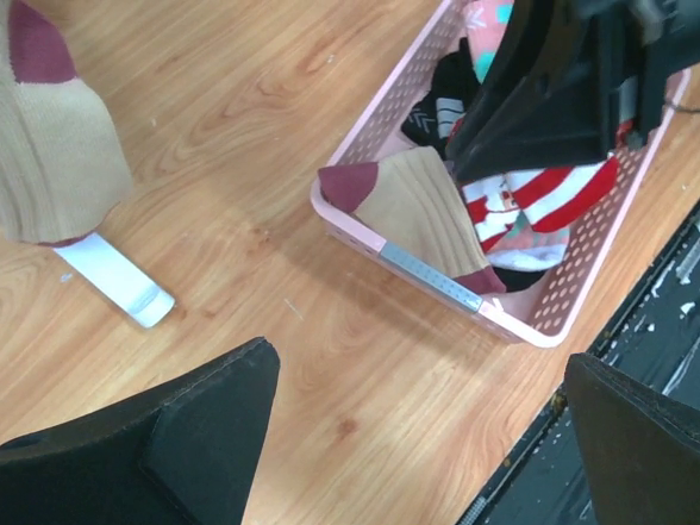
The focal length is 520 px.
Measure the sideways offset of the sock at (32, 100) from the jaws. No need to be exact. Best guess: 19 centimeters to the left.
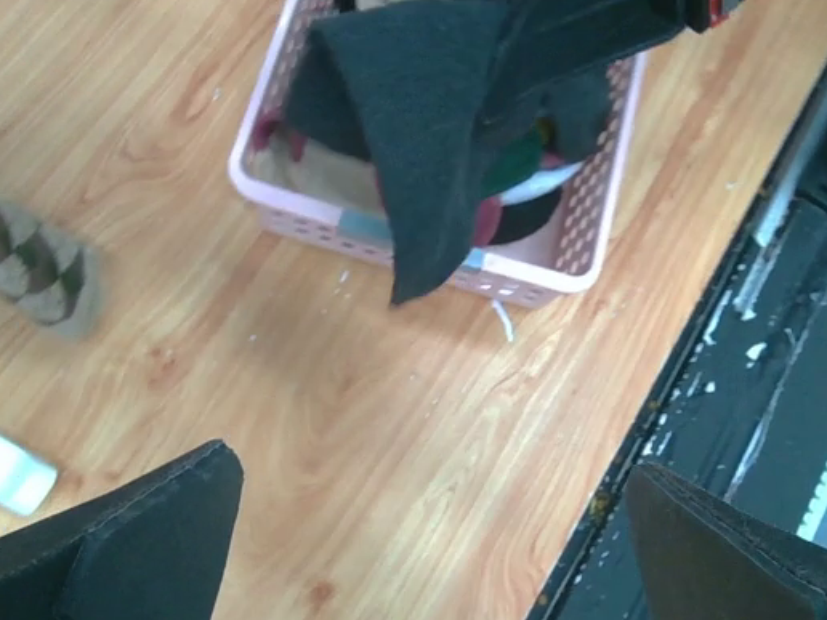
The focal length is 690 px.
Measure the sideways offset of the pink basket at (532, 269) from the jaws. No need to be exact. Best guess: 5 centimeters to the right.
